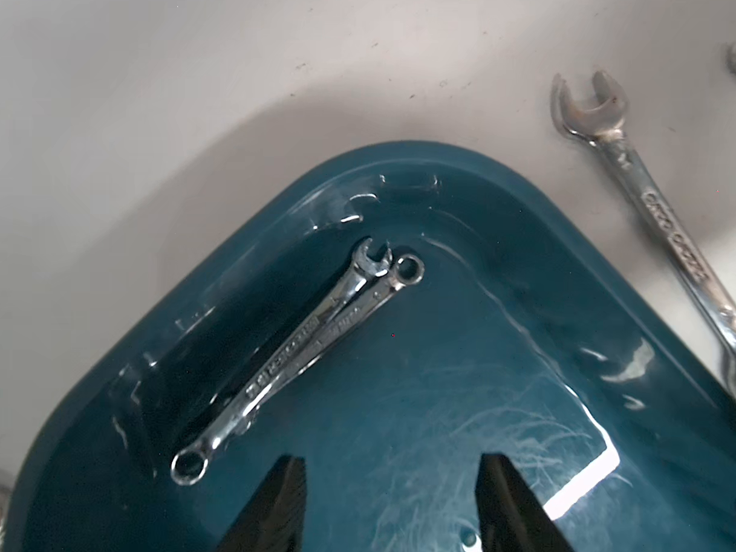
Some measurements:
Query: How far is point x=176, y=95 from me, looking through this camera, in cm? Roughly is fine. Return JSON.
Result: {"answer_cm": 17}
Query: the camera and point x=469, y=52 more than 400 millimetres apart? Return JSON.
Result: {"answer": false}
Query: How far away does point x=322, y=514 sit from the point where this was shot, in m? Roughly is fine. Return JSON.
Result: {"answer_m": 0.16}
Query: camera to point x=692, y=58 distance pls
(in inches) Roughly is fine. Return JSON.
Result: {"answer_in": 6}
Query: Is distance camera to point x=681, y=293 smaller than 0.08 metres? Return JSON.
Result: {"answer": false}
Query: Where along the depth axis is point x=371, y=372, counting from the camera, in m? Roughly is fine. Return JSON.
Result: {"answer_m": 0.16}
